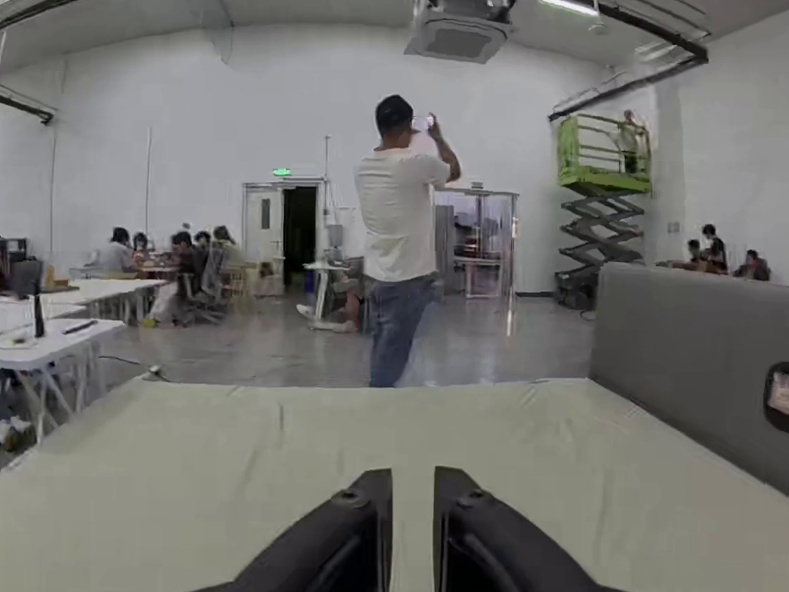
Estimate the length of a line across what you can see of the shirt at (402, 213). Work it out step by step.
Physical span ≈ 60.5 cm
Opposite edges: (402, 149), (402, 280)
Span in pixels = 280 - 149 = 131 px
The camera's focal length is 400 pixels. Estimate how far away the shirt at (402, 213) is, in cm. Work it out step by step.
Distance = focal length * physical span / span in pixels = 400 * 60.5 / 131 = 184.7 cm
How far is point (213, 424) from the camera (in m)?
1.108
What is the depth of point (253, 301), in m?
6.414
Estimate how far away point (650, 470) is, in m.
0.859
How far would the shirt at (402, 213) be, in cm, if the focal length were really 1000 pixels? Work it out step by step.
Distance = focal length * physical span / span in pixels = 1000 * 60.5 / 131 = 461.8 cm
